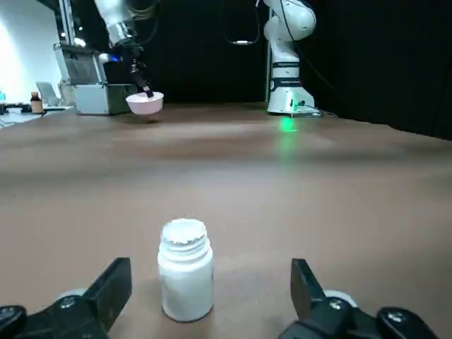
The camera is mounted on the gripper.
How wide is the pink bowl located at (145, 104) from the gripper's point of view?
Answer: My estimate is 7 centimeters.
How much is the width of the vitamin box located at (186, 272)?
Answer: Around 3 centimeters across.
Which spans more at its longest, the pink bowl located at (145, 104) or the vitamin box located at (186, 272)?
Answer: The pink bowl is the larger one.
The vitamin box located at (186, 272) and the pink bowl located at (145, 104): which of them is farther from the lens?
Answer: The pink bowl, by depth.
